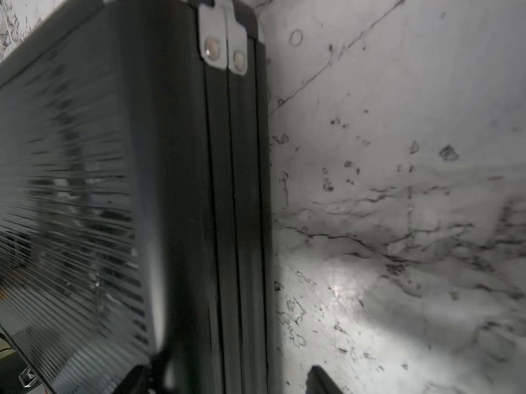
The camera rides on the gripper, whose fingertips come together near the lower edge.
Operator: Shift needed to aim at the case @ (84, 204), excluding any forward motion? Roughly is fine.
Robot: 0.06 m to the left, then 0.05 m up
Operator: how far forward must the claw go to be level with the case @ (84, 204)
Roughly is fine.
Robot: 0.04 m
